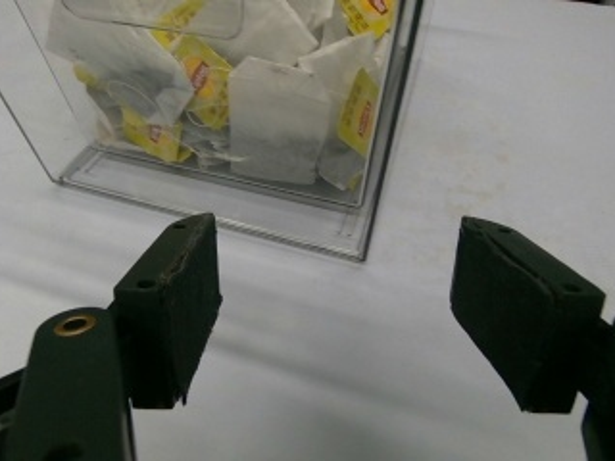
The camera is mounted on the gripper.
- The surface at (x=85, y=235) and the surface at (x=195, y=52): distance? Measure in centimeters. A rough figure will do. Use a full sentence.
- Measured point to point, the surface at (x=85, y=235) and the surface at (x=195, y=52) are 9 cm apart.
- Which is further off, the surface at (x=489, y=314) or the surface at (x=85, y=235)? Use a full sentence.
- Out of the surface at (x=489, y=314) and the surface at (x=85, y=235), the one further from the camera is the surface at (x=85, y=235).
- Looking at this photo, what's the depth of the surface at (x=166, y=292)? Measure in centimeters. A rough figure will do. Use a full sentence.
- In camera coordinates, the surface at (x=166, y=292) has a depth of 7 cm.
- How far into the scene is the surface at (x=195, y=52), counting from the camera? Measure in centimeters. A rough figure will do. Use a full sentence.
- From where the picture was taken, the surface at (x=195, y=52) is about 16 cm away.
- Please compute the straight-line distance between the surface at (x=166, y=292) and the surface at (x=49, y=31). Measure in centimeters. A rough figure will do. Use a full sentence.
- As the crow flies, the surface at (x=166, y=292) to the surface at (x=49, y=31) is 15 cm.
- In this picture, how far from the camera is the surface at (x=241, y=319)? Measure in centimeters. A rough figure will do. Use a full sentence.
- From the lens, the surface at (x=241, y=319) is about 16 cm away.
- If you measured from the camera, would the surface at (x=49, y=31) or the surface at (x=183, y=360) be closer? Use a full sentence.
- Depth-wise, of the surface at (x=49, y=31) and the surface at (x=183, y=360), the nearer is the surface at (x=183, y=360).
